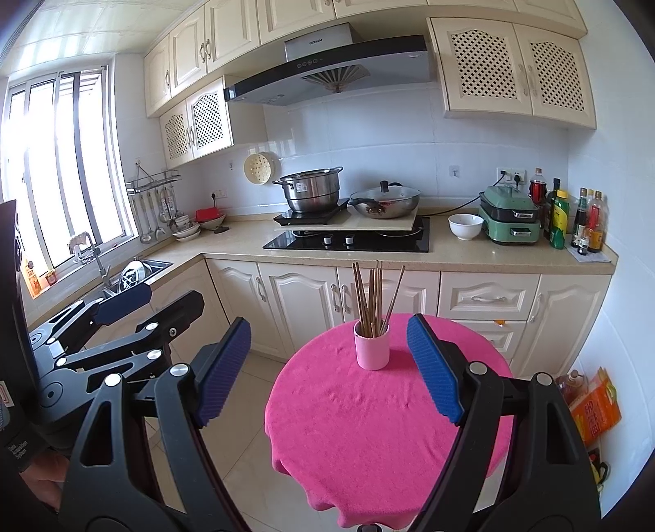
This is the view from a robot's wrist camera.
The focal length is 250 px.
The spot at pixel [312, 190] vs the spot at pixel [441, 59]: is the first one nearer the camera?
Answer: Nope
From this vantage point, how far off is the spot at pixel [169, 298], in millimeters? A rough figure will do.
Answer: 1085
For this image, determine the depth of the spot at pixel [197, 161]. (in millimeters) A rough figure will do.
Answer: 1653
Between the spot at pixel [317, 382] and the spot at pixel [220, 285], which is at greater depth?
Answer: spot at pixel [220, 285]
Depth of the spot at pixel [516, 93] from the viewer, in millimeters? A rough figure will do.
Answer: 645
